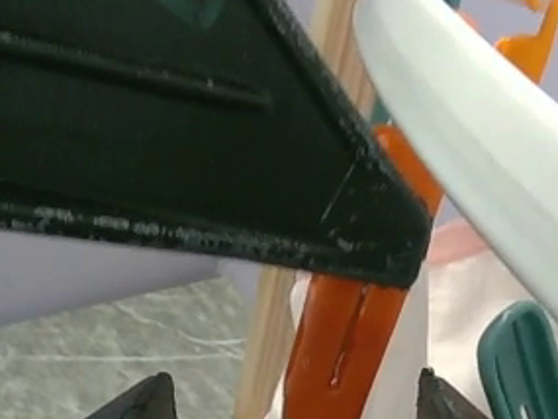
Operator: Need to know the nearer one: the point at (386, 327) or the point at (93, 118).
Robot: the point at (93, 118)
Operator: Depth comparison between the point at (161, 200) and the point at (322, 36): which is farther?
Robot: the point at (322, 36)
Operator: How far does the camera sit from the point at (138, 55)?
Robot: 4.3 in
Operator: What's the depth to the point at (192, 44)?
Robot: 4.4 in
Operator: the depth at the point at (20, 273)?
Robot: 30.2 in
